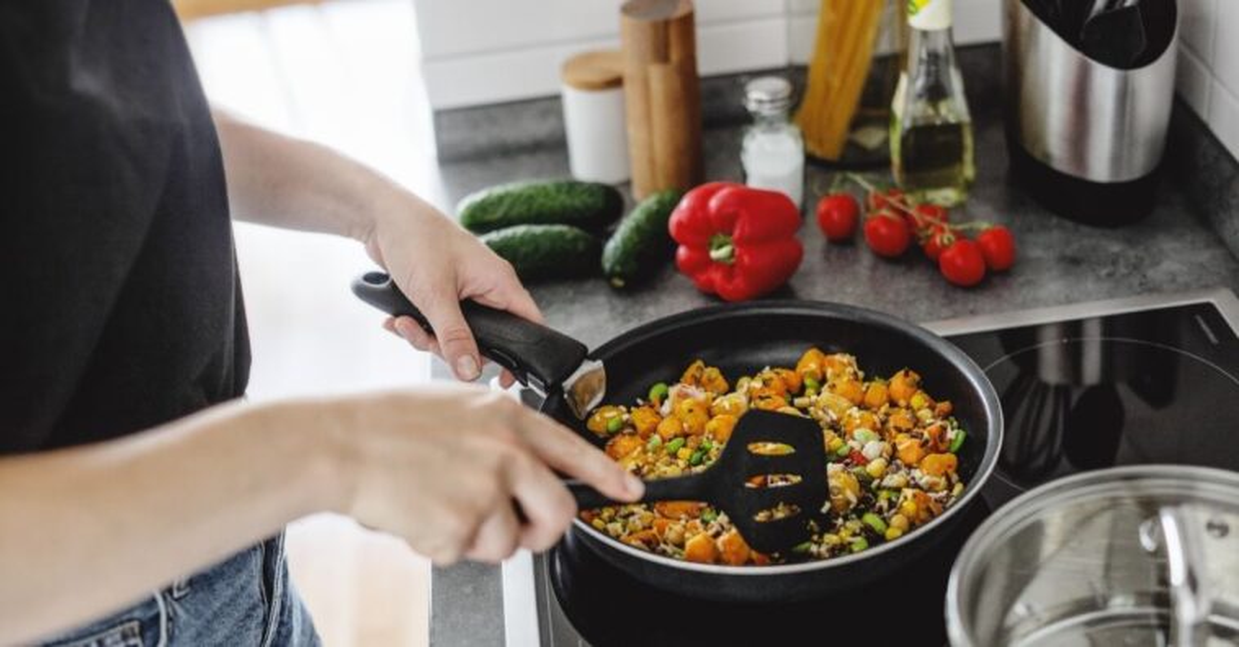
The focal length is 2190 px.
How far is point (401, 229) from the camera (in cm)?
130.7
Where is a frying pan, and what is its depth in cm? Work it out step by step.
Pixel: (736, 356)
Edge pixels: (353, 288), (991, 469)
Size in pixels = √((991 - 353)² + (469 - 288)²) = 663 px
Real size ≈ 40.5 cm
Depth = focal length × real size / size in pixels = 2190 × 40.5 / 663 = 133.8 cm
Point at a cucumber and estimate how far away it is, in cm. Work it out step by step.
Pixel: (541, 205)
Edge pixels: (456, 209), (623, 201)
Size in pixels = √((623 - 456)² + (209 - 201)²) = 167 px
Real size ≈ 12.8 cm
Depth = focal length × real size / size in pixels = 2190 × 12.8 / 167 = 167.9 cm
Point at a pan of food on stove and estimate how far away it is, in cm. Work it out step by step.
Pixel: (706, 396)
Edge pixels: (353, 288), (986, 479)
Size in pixels = √((986 - 353)² + (479 - 288)²) = 661 px
Real size ≈ 39.7 cm
Depth = focal length × real size / size in pixels = 2190 × 39.7 / 661 = 131.5 cm
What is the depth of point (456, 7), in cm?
177.6
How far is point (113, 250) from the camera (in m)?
1.13
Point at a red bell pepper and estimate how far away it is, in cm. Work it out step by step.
Pixel: (736, 239)
Edge pixels: (669, 226), (803, 254)
Size in pixels = √((803 - 669)² + (254 - 226)²) = 137 px
Real size ≈ 9.7 cm
Depth = focal length × real size / size in pixels = 2190 × 9.7 / 137 = 155.1 cm
